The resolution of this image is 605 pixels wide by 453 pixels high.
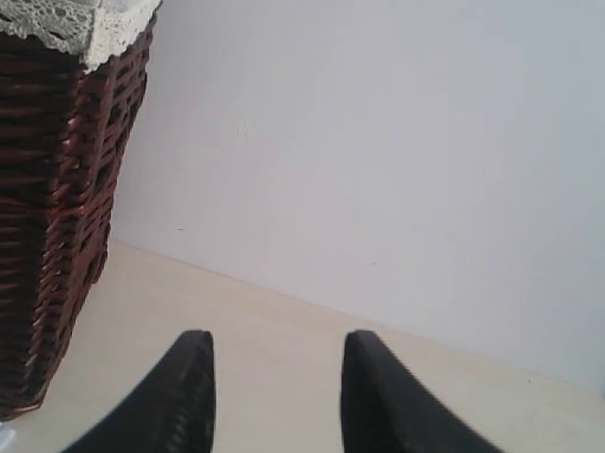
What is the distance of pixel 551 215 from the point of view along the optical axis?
0.601 metres

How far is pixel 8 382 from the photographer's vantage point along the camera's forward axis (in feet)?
1.368

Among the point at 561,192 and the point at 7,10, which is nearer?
the point at 7,10

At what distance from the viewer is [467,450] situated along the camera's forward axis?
7.7 centimetres

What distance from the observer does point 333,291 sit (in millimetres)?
665

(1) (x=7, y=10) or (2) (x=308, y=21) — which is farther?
(2) (x=308, y=21)

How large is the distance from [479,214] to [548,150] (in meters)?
0.089

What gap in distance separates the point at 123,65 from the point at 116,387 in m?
0.287

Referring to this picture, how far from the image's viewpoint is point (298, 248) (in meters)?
0.635

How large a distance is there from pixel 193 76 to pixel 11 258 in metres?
0.253

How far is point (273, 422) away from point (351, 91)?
0.309 meters

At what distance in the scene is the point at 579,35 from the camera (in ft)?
1.661

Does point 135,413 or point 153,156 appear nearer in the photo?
point 135,413

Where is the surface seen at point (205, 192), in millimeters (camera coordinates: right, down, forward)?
(-101, -35, 600)

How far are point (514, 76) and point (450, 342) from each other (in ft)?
1.057

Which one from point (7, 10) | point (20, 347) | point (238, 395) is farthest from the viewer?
point (238, 395)

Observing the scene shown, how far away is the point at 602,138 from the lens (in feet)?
1.821

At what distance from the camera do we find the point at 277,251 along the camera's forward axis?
63.8cm

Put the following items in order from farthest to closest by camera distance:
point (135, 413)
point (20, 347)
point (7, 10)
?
point (20, 347)
point (7, 10)
point (135, 413)

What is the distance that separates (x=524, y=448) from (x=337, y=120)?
0.390 metres

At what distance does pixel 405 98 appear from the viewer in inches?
21.24

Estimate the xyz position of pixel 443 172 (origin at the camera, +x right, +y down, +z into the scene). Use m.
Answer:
(0.138, -0.053, 0.579)

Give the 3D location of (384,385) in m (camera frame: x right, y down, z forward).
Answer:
(0.013, 0.025, 0.094)
